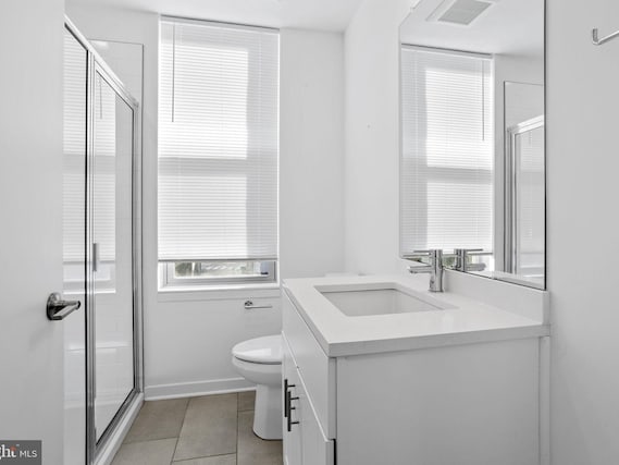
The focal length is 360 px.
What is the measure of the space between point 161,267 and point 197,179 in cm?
64

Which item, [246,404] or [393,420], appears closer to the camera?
[393,420]

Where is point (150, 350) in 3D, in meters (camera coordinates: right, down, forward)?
(-1.01, 0.75, 2.31)

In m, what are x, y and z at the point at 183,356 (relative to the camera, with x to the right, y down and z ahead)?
(-0.82, 0.80, 2.35)

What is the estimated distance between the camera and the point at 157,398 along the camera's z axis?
7.54 ft

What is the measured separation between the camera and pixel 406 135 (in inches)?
63.1

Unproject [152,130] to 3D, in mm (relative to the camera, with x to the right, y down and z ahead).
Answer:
(-1003, -656, 2326)

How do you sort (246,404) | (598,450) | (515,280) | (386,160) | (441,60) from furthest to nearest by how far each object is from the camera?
(246,404), (386,160), (441,60), (515,280), (598,450)

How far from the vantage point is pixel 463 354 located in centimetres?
82

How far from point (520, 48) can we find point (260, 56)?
1916 millimetres

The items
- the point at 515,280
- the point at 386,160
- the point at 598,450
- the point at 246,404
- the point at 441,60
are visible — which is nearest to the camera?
the point at 598,450

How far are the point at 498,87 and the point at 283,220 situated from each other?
65.0 inches

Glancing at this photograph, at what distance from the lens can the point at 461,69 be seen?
4.09 feet

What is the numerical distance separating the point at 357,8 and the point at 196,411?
8.69ft

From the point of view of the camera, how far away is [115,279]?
1.87 m

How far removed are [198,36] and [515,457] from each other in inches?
106

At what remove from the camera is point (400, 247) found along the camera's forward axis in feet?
5.45

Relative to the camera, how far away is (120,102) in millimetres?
1974

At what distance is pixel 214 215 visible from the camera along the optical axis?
7.92 ft

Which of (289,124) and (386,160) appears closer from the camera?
(386,160)

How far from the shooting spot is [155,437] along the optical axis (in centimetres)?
188

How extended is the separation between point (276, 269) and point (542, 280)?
6.13 feet

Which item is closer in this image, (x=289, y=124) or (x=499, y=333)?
(x=499, y=333)
